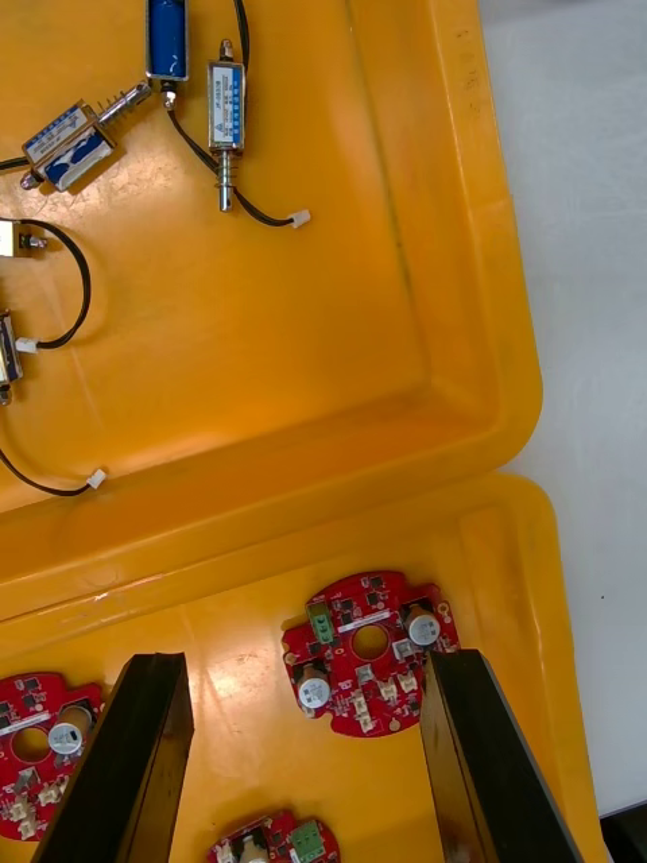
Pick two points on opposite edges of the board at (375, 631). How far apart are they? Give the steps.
Real span ≈ 8.3 cm
Opposite edges: (331, 714), (405, 578)
Apparent span = √((405 − 331)² + (714 − 578)²) = 155 px
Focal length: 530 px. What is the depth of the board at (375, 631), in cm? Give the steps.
Distance = focal length × real span ÷ apparent span = 530 × 8.3 ÷ 155 = 28.4 cm
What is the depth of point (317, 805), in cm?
31.0
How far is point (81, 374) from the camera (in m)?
0.234
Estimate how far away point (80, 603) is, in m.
0.192
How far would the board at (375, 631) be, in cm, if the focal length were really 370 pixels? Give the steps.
Distance = focal length × real span ÷ apparent span = 370 × 8.3 ÷ 155 = 19.8 cm
